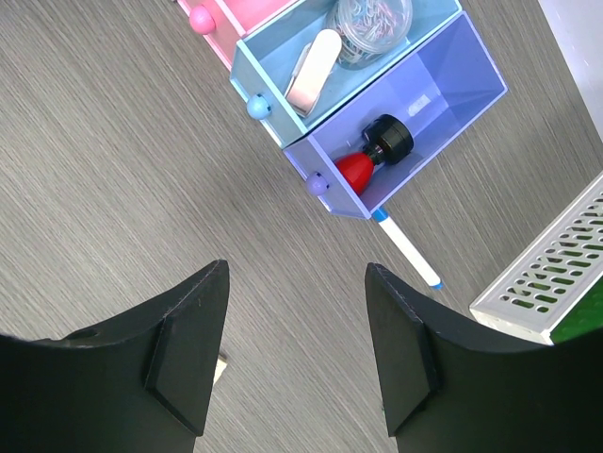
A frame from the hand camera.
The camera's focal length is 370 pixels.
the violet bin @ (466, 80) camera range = 326 millimetres.
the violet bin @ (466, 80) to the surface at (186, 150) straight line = 253 millimetres.
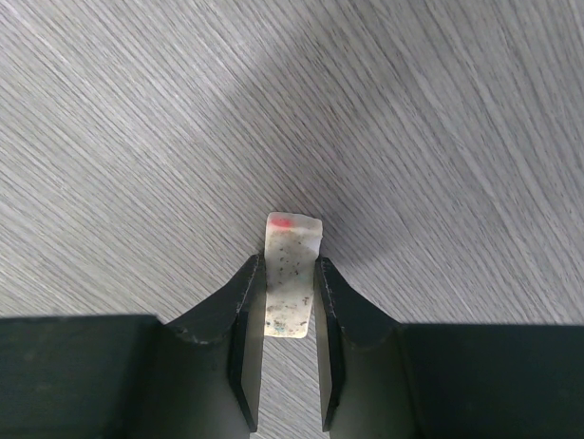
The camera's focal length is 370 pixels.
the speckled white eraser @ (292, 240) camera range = 136 millimetres.
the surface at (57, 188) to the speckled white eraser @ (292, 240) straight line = 88 millimetres.
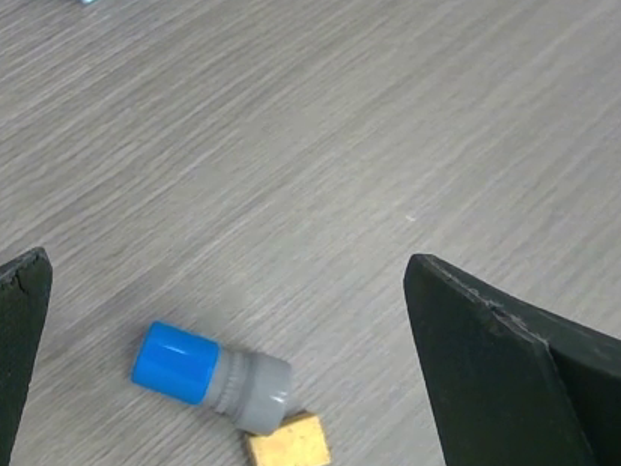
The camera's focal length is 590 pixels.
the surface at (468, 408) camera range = 118 millimetres.
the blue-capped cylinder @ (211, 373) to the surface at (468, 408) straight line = 144 millimetres.
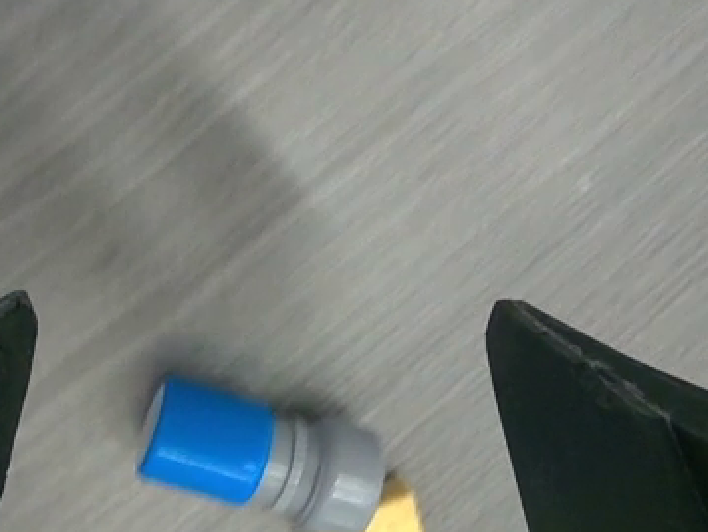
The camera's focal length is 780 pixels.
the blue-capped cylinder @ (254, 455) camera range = 207 millimetres.
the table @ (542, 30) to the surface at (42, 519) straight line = 204 millimetres.
